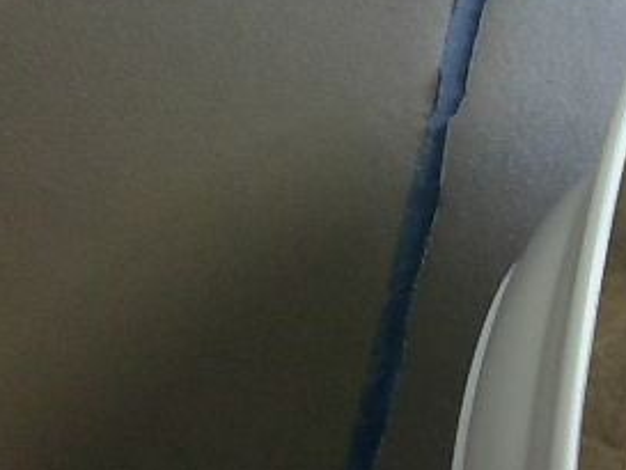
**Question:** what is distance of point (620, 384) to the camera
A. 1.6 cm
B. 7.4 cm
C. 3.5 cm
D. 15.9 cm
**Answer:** D

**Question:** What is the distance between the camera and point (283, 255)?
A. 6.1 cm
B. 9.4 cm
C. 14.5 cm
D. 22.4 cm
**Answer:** D

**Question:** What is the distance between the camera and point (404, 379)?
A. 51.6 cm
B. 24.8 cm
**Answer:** B

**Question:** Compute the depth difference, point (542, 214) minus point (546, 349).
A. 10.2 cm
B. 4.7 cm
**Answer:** A

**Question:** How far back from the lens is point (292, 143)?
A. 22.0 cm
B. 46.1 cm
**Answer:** A

